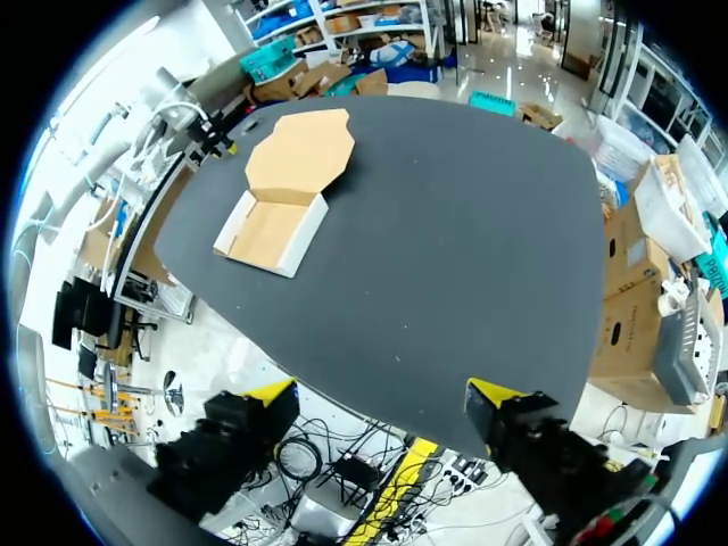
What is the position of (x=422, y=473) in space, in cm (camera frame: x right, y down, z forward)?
(18.9, 80.4, 81.3)

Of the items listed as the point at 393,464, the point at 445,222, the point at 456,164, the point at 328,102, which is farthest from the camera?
the point at 393,464

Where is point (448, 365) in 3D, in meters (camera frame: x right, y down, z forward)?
(0.088, 0.096, 0.287)

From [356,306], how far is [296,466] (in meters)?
1.003

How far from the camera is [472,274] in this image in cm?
31.6

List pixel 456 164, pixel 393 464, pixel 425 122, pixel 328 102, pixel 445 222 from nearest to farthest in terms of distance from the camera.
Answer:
1. pixel 445 222
2. pixel 456 164
3. pixel 425 122
4. pixel 328 102
5. pixel 393 464

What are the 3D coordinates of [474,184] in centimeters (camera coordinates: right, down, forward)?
(16.5, -18.4, 36.2)

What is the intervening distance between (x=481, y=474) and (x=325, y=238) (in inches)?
43.22

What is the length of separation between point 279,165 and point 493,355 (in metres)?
0.486

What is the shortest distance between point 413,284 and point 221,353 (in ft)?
4.729

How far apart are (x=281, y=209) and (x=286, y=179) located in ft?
0.212

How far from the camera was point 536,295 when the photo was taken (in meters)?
0.289

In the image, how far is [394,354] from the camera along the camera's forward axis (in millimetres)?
305

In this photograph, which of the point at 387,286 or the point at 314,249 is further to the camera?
the point at 314,249

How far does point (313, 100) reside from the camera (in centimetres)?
58.5

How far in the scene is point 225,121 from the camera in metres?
1.416

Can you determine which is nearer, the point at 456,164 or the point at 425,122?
the point at 456,164

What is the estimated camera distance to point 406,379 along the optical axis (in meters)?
0.292

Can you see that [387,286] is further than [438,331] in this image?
Yes

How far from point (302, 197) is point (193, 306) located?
1.633 metres

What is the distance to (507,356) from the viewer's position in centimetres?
27.4

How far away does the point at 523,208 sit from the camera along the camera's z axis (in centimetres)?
33.2

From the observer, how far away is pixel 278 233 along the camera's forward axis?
40.4cm
